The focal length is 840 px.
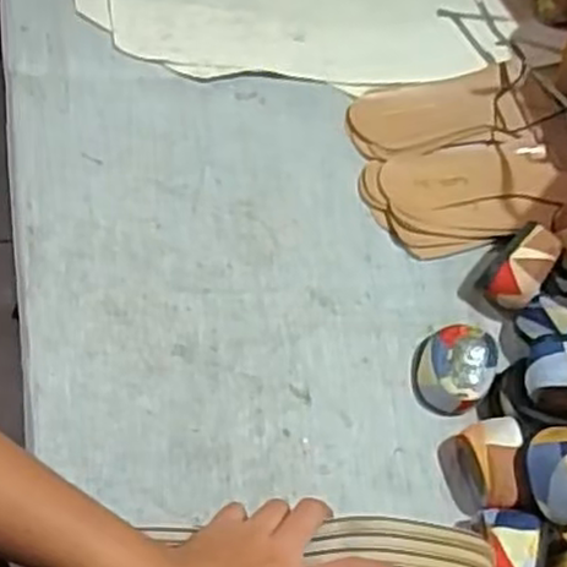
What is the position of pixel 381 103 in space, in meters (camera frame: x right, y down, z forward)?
(0.076, -0.145, 0.734)

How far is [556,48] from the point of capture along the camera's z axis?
0.793 meters

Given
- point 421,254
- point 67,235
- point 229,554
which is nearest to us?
point 229,554

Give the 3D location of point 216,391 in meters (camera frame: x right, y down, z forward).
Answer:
(-0.050, 0.079, 0.601)

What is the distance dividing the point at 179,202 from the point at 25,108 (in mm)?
147

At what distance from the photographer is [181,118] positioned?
69.2 cm

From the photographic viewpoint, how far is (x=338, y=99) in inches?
28.89

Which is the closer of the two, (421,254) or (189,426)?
(189,426)

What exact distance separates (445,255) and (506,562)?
24.9cm

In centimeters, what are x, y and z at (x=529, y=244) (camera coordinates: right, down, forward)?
(17.3, -2.5, 64.9)

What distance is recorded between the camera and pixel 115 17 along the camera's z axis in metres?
0.720

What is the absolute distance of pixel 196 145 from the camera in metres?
0.684

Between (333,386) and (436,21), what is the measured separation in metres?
0.349

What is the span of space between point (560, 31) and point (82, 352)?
1.638 ft

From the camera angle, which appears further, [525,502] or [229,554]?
[525,502]

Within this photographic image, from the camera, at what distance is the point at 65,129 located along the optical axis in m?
0.666

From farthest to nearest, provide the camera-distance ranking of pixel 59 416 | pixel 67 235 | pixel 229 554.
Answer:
pixel 67 235, pixel 59 416, pixel 229 554

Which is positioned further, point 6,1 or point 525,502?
point 6,1

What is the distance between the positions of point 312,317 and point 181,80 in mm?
231

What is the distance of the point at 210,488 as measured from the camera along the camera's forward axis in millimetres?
570

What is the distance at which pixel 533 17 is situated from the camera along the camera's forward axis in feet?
2.622

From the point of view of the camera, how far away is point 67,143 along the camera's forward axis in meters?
0.661

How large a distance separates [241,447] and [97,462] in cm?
10.3
